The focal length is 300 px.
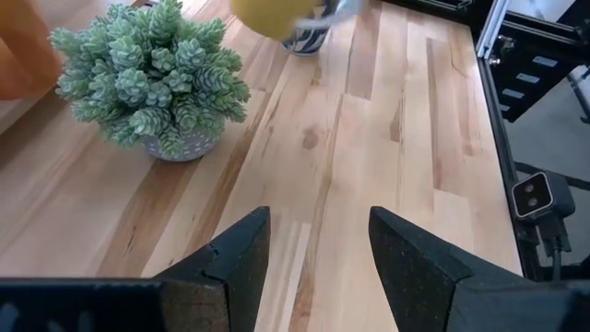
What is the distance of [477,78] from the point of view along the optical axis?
0.501 meters

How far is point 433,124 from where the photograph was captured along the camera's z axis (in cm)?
41.6

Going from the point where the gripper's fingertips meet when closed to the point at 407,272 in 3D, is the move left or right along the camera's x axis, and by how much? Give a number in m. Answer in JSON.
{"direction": "right", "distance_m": 0.019}

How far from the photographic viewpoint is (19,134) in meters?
0.304

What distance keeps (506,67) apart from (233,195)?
26.54 inches

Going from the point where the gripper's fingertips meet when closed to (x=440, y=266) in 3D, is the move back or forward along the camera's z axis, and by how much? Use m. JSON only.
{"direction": "back", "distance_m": 0.044}

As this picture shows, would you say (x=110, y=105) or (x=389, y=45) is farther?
(x=389, y=45)

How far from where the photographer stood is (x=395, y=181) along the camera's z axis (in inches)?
13.77

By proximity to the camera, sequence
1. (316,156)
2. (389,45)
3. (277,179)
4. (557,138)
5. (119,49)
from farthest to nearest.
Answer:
(557,138), (389,45), (316,156), (277,179), (119,49)

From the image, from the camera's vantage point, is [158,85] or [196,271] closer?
[196,271]

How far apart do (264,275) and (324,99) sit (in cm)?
34.3

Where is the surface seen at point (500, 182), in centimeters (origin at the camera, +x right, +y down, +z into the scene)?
(25.8, 1.7, 37.6)

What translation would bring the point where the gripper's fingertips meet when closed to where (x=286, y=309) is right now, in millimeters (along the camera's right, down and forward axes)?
(-19, 101, 144)

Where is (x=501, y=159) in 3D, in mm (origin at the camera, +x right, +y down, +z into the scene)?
(275, -13, 398)

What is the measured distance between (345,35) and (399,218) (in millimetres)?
483

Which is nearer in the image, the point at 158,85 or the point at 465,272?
the point at 465,272

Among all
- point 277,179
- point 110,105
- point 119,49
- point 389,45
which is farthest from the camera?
point 389,45

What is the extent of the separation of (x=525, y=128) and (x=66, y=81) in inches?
93.50

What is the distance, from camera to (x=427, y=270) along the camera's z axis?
70 millimetres

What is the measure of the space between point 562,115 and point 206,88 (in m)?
2.685

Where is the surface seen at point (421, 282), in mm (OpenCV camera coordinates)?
(30, 28, 72)

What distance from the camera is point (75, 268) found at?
24.4 cm

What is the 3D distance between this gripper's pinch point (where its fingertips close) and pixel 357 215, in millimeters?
216

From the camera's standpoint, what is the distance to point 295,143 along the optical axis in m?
0.357

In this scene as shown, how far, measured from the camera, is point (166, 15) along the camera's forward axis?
0.220m

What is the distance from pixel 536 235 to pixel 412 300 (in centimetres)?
34.1

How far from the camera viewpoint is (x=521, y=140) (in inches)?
72.52
